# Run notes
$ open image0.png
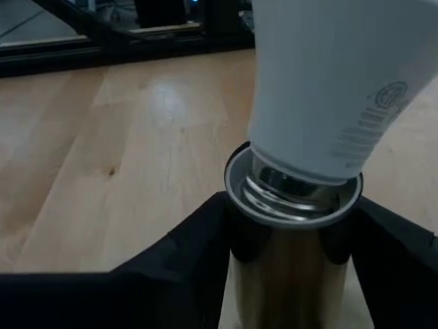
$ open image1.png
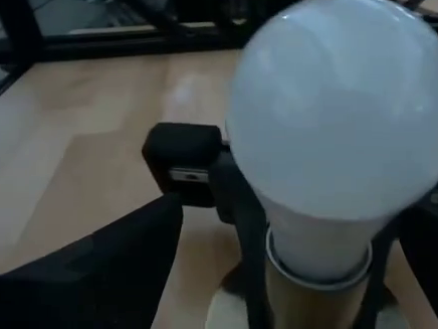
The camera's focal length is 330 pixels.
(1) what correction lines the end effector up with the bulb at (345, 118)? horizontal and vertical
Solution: 0.008m right, 0.038m up.
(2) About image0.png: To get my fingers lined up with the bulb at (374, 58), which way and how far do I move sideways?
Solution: 0.011m right.
